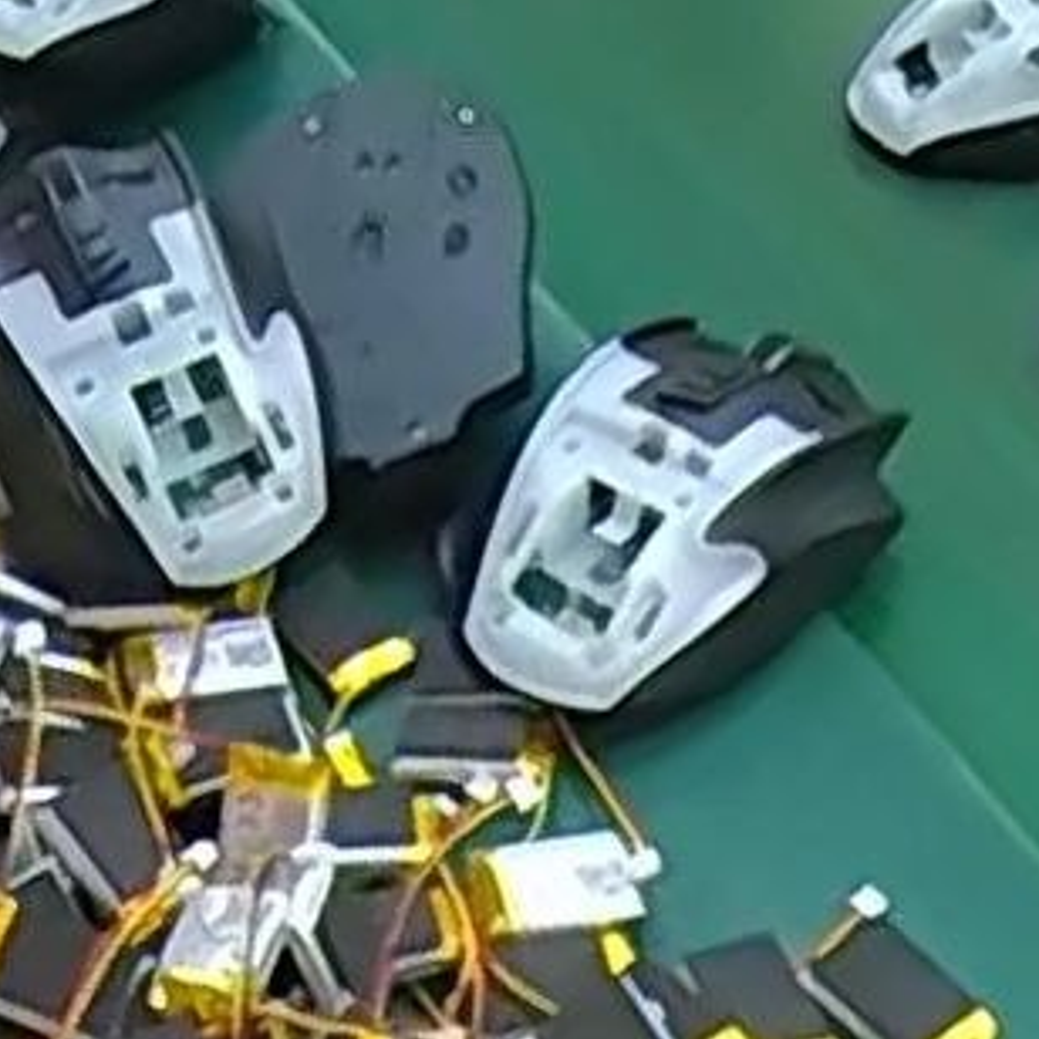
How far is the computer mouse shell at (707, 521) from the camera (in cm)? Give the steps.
Endpoints: (485, 521), (902, 521)
True span ≈ 9.1 cm
Span in pixels = 902 − 485 = 417 px
Focal length ≈ 2310 px
Distance from the camera = focal length × true span / span in pixels = 2310 × 9.1 / 417 = 50.4 cm
